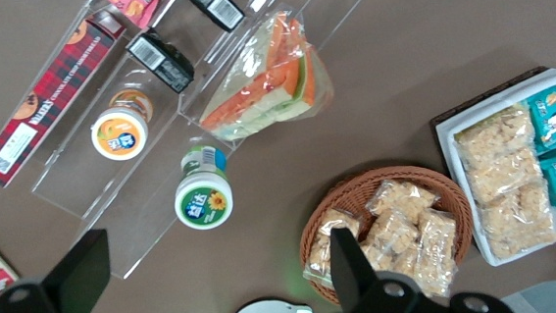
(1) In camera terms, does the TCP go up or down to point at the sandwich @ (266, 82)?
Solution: up
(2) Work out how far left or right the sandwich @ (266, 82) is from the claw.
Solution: right by 2.5 centimetres
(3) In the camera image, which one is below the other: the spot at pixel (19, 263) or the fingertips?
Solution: the spot at pixel (19, 263)
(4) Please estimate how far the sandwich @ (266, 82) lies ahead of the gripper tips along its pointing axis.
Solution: 16.3 centimetres
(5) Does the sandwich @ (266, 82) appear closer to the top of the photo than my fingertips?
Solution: yes
